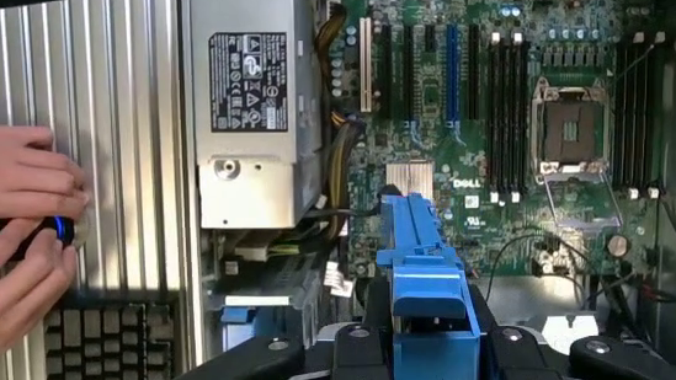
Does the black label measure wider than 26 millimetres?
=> yes
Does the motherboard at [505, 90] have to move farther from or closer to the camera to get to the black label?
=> closer
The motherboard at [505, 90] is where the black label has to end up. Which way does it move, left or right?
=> right
